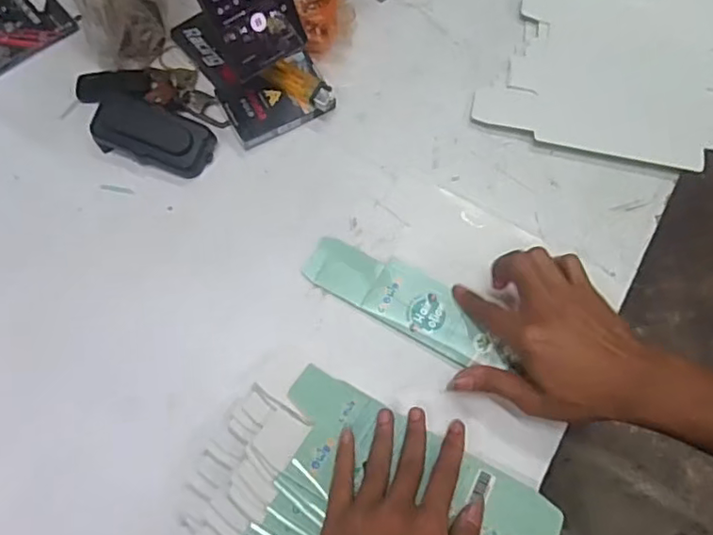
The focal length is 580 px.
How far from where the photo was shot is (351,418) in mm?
447

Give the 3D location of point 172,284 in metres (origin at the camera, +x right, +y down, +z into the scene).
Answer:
(-0.159, 0.015, 0.509)

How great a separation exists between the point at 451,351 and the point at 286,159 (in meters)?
0.232

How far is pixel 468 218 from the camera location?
1.696 ft

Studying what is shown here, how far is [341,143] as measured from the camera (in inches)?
21.74

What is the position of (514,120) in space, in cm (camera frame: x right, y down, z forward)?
(15.2, -14.2, 55.6)

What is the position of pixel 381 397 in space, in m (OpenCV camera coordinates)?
(0.020, 0.103, 0.467)

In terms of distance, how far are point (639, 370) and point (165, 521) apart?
35.0 centimetres

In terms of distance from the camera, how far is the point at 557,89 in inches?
22.46

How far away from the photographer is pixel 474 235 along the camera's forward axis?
51.2 centimetres

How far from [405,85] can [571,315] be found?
0.282 m

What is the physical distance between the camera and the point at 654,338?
1165mm

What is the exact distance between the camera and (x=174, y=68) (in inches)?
22.69

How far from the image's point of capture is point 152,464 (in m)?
0.451

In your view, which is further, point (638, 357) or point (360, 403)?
point (360, 403)

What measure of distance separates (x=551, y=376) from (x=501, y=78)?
12.28 inches

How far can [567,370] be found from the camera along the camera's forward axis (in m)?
0.405

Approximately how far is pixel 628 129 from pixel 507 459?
13.20 inches

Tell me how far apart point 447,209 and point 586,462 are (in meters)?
0.257

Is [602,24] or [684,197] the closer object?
[602,24]

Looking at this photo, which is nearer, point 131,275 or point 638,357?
point 638,357

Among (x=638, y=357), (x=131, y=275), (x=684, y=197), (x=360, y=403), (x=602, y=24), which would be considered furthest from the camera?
(x=684, y=197)

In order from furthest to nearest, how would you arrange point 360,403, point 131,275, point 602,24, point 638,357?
point 602,24 → point 131,275 → point 360,403 → point 638,357
